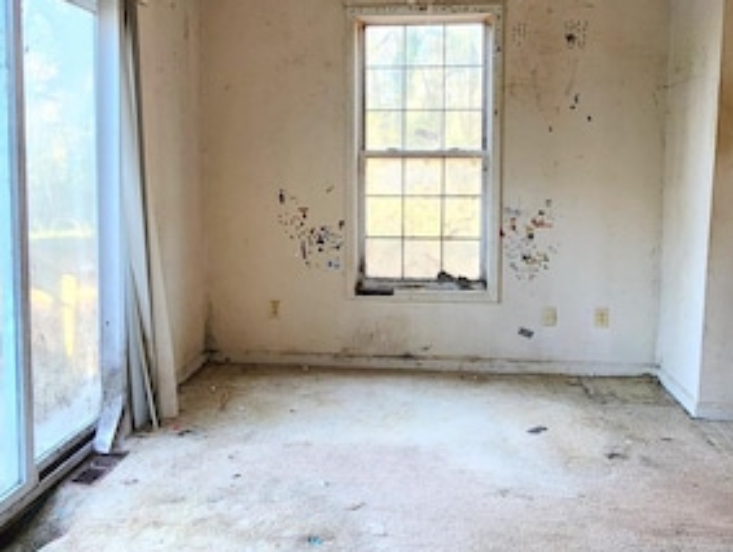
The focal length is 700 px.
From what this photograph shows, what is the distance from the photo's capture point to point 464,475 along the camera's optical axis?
114 inches

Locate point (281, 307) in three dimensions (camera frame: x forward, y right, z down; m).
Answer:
(4.32, -0.52, 0.17)

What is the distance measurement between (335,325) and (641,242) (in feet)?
6.11

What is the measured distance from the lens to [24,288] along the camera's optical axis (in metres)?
2.48

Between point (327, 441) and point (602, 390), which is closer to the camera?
point (327, 441)

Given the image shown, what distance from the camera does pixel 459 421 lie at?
11.4ft

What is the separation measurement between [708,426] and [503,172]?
169cm

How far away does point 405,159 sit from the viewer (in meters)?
4.19

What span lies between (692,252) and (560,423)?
1.10 m

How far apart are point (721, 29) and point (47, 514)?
3.47 meters

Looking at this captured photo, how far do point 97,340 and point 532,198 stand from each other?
2.46 metres

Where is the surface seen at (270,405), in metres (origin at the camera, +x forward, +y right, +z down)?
(3.68, -0.49, 0.65)

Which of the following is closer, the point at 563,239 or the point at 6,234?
the point at 6,234

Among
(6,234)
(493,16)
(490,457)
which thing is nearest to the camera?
(6,234)

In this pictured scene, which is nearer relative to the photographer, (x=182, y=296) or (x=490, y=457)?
(x=490, y=457)

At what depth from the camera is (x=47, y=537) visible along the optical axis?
7.96ft

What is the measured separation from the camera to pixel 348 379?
4099 millimetres

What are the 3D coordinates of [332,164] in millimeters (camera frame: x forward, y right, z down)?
(4142, -199, -683)

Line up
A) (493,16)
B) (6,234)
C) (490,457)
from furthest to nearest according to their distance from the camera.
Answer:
(493,16) > (490,457) > (6,234)

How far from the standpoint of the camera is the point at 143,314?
10.7ft

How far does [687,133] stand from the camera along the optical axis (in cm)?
360

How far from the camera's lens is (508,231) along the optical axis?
4.08m

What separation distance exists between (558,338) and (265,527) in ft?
7.52
